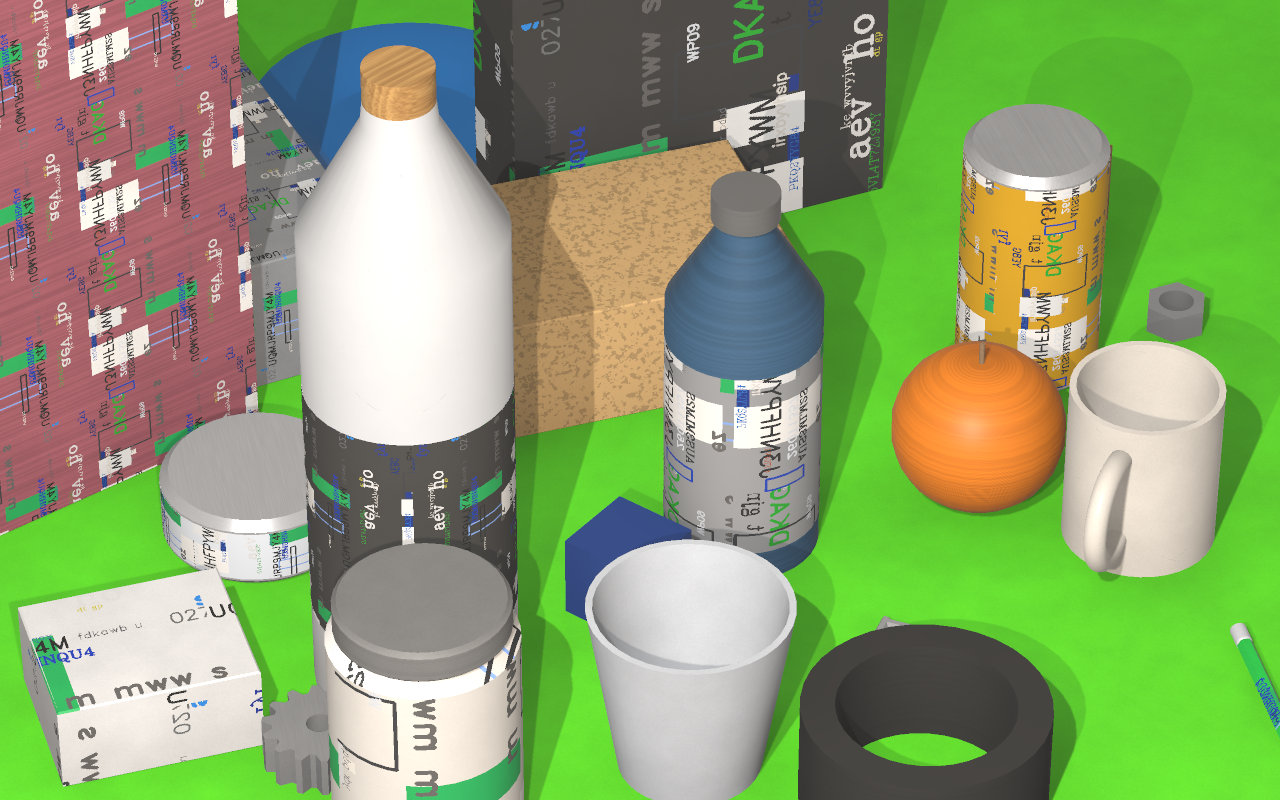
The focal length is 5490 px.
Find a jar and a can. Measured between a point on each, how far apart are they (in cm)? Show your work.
Jar: at (424, 679), depth ≈ 217.4 cm
Can: at (1033, 235), depth ≈ 245.6 cm
Offset across the image ≈ 32.0 cm
Depth offset = 245.6 − 217.4 = 28.2 cm
Distance = √(offset across the image² + depth offset²) = √(32.0² + 28.2²) = 42.7 cm
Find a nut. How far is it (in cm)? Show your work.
Location: (1175, 312)
Edge pixels: (1148, 310), (1202, 314)
Size in pixels = √((1202 − 1148)² + (314 − 310)²) = 54 px
Actual size ≈ 2.5 cm
Distance = focal length × actual size ÷ size in pixels = 5490 × 2.5 ÷ 54 = 254.2 cm
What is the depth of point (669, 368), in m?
2.365
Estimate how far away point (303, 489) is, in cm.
240.4
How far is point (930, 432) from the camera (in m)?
2.407
